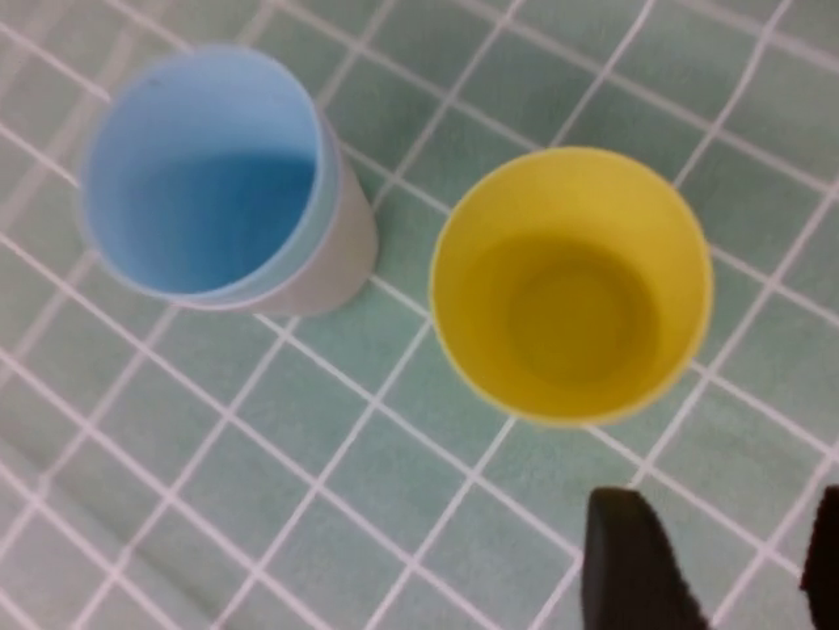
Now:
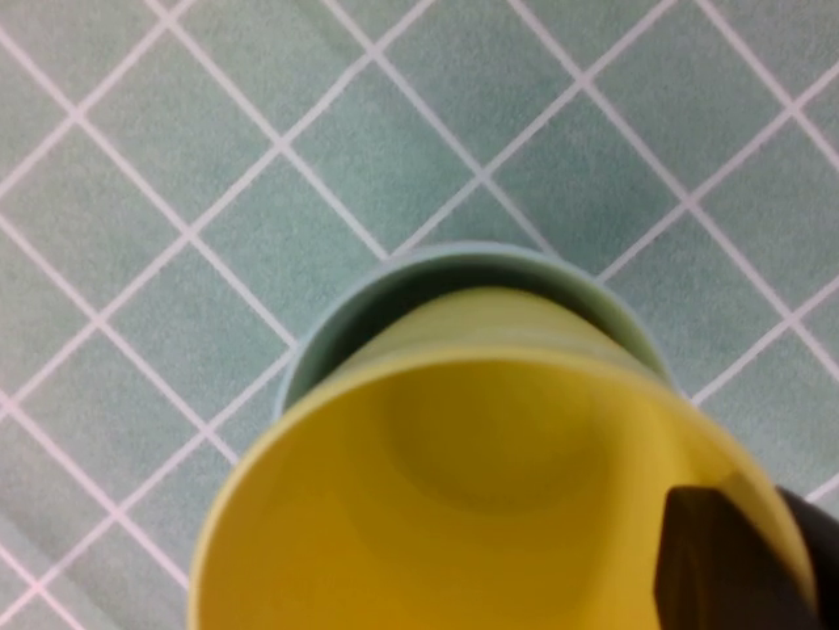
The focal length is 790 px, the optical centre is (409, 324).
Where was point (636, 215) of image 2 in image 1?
[417, 121]
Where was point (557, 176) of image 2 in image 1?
[357, 112]
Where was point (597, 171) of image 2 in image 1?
[382, 100]
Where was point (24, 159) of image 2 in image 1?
out of view
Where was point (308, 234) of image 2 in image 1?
hidden
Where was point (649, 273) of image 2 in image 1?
[438, 158]
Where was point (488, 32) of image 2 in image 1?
[289, 36]
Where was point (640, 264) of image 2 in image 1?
[429, 154]
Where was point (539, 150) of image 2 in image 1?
[340, 99]
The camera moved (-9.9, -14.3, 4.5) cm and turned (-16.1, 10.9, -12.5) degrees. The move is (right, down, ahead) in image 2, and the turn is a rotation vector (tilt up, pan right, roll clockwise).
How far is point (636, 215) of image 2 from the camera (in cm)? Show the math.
In image 1: (417, 121)
Lens distortion: small
Without the rotation = (417, 121) rotated by (16.1, -10.9, 12.5) degrees = (334, -154)
Parallax in y = -154 - 215 = -369 px
Pixels from centre = -154 - 324 = -478 px
Depth = (focal length × move down - pixels from centre × move ahead) / parallax = (790 × (-14.3) - (-478) × 4.5) / (-369) = (-11297 - (-2151)) / (-369) = -9146 / (-369) = 24.8 cm
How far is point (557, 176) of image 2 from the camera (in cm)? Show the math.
In image 1: (357, 112)
Lens distortion: small
Without the rotation = (357, 112) rotated by (16.1, -10.9, 12.5) degrees = (268, -188)
Parallax in y = -188 - 176 = -364 px
Pixels from centre = -188 - 324 = -512 px
Depth = (focal length × move down - pixels from centre × move ahead) / parallax = (790 × (-14.3) - (-512) × 4.5) / (-364) = (-11297 - (-2304)) / (-364) = -8993 / (-364) = 24.7 cm
